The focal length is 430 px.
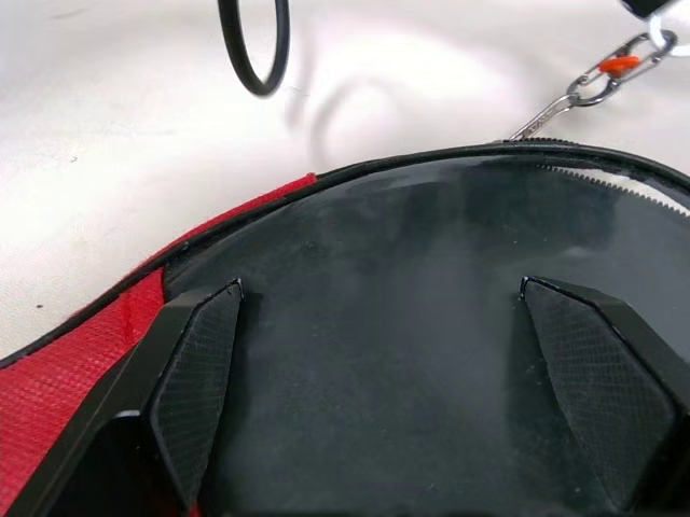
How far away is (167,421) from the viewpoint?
0.205 feet

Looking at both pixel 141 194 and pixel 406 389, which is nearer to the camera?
pixel 406 389

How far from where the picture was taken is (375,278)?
10.8 cm

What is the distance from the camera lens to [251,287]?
10.4 centimetres

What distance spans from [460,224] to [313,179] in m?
0.043

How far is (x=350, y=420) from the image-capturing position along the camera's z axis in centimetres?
8.9

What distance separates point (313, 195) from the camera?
11.9 centimetres

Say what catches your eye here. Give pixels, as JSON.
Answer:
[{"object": "black cable", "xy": [262, 88]}, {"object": "metal clip", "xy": [604, 81]}]

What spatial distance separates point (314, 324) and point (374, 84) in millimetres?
124

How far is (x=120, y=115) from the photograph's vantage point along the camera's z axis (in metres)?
0.166

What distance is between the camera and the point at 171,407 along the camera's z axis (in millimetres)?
64

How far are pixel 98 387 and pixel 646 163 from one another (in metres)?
0.154

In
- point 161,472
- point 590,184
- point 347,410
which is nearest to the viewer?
point 161,472

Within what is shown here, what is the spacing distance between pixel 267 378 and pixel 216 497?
0.080 feet

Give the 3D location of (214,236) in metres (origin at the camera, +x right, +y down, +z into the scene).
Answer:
(-0.033, -0.006, 0.110)

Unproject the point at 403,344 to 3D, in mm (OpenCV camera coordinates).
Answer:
(15, 20, 99)

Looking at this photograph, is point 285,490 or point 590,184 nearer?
point 285,490

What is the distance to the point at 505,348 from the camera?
0.324 ft
